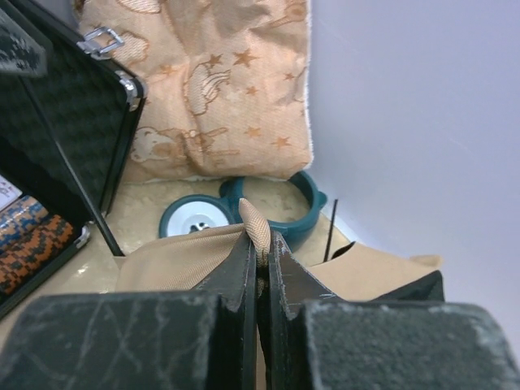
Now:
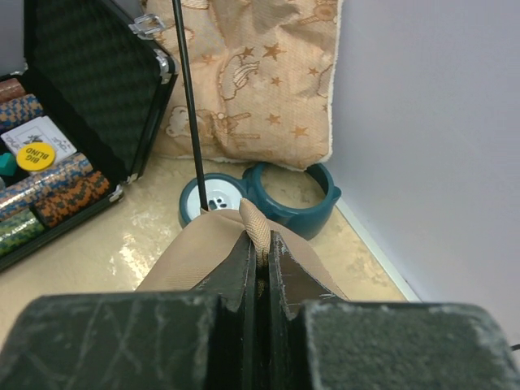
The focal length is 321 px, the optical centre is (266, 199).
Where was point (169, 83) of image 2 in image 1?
[138, 108]
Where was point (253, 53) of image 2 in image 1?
[222, 61]
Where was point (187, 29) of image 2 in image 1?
[140, 38]
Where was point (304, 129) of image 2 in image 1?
[286, 139]
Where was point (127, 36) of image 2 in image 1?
[74, 56]
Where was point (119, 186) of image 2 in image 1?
[85, 228]
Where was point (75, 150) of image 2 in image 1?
[20, 193]
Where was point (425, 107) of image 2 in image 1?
[407, 106]
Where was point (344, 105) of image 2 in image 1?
[318, 106]
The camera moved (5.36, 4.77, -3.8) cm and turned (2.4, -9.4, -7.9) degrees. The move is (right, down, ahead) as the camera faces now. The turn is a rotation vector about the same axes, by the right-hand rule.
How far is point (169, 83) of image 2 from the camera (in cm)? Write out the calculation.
Match in image 1: (138, 108)
Lens distortion: small
With the camera's turn undone = (138, 108) rotated by (-2.4, 9.4, 7.9) degrees = (208, 114)
Shift in x = 208 - 169 = 39 px
Pixels from centre = 208 - 266 = -58 px
Depth = (focal length × move right - pixels from centre × move ahead) / shift = (321 × 5.36 - (-58) × (-3.8)) / 39 = (1720.56 - 220.4) / 39 = 1500.16 / 39 = 38.5 cm
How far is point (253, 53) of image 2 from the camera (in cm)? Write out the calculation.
Match in image 1: (222, 61)
Lens distortion: small
With the camera's turn undone = (222, 61) rotated by (-2.4, 9.4, 7.9) degrees = (293, 76)
Shift in x = 293 - 253 = 40 px
Pixels from centre = 293 - 266 = 27 px
Depth = (focal length × move right - pixels from centre × move ahead) / shift = (321 × 5.36 - 27 × (-3.8)) / 40 = (1720.56 - (-102.6)) / 40 = 1823.16 / 40 = 45.6 cm
